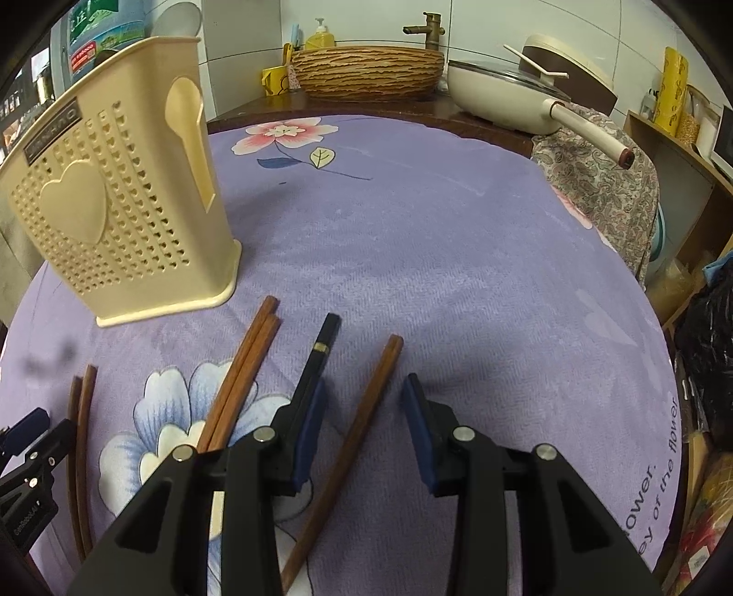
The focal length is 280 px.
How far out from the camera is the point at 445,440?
2.96 inches

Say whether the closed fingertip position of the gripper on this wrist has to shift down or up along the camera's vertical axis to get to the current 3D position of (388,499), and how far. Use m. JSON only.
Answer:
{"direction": "down", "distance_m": 0.039}

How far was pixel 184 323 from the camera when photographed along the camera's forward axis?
14.7 cm

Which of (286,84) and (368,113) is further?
(286,84)

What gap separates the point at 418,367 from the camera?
129 millimetres

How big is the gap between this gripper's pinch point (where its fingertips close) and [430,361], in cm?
3.2

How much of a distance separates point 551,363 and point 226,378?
6.50 inches

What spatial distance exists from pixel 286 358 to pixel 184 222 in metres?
0.086

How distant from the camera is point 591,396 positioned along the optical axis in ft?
0.355

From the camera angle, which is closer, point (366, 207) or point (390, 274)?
point (390, 274)

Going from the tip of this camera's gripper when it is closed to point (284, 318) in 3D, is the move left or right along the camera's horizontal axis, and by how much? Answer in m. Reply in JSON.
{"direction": "left", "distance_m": 0.046}

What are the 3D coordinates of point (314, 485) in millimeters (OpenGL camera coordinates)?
(-22, -72, -99)

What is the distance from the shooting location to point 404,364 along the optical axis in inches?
5.15

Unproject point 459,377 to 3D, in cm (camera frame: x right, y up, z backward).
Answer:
(4.3, -3.1, -12.4)

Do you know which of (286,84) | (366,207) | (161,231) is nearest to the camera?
(161,231)

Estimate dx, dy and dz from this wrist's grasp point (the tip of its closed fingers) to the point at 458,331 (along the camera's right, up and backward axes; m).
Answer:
(0.047, 0.026, -0.010)

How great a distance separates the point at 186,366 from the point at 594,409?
0.221m

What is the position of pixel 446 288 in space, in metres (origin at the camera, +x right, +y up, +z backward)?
(0.046, 0.013, -0.158)

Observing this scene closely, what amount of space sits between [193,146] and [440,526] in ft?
0.695

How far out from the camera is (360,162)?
0.266 meters

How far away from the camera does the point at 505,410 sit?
111 mm

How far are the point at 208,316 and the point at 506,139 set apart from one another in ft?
1.842

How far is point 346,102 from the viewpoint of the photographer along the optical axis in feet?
1.636

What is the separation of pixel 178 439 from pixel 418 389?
11.8cm

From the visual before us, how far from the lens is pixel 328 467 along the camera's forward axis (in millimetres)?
103

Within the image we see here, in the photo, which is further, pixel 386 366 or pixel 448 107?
pixel 448 107

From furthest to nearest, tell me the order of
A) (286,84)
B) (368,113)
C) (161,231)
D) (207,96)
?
(286,84) > (207,96) > (368,113) > (161,231)
